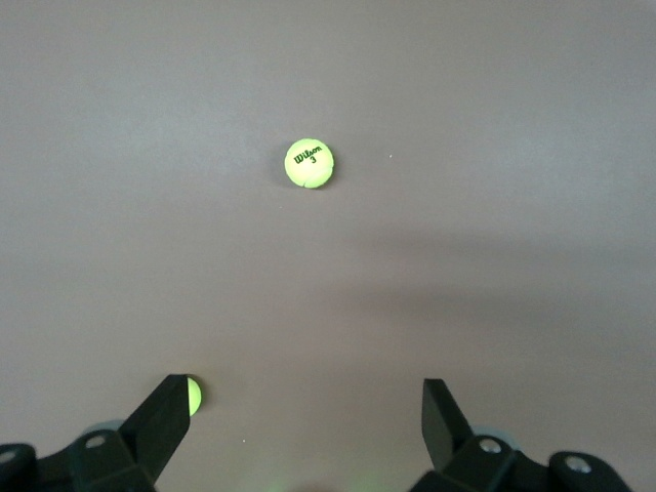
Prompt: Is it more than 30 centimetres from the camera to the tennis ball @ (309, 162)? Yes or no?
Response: yes

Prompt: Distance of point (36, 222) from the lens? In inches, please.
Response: 24.1 inches

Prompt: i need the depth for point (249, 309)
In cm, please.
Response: 64.0 centimetres

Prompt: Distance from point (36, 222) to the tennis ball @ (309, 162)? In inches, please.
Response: 17.3 inches

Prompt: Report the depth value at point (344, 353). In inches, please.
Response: 25.8 inches

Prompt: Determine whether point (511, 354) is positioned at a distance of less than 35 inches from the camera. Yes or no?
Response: yes

